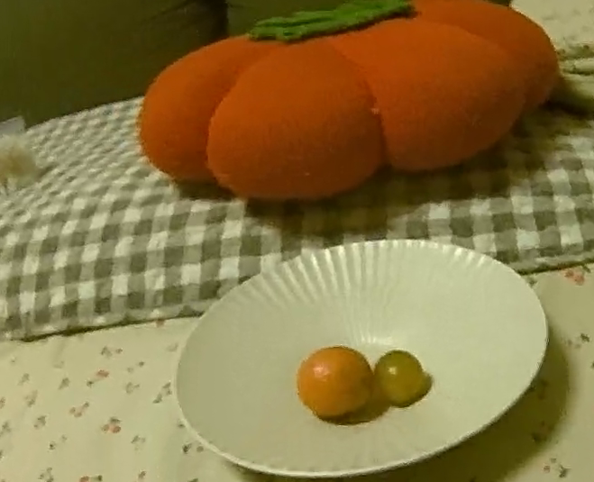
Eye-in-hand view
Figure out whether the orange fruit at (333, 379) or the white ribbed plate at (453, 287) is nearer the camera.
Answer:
Looks like the orange fruit.
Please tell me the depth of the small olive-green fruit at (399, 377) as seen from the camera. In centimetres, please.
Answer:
Depth: 35.9 cm.
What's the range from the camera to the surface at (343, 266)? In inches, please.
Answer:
Roughly 18.0 in from the viewpoint.
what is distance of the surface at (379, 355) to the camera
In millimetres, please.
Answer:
409 mm from the camera.
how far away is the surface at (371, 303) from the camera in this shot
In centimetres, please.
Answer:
It's about 43.7 cm away.
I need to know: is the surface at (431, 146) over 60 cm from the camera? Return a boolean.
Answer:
false
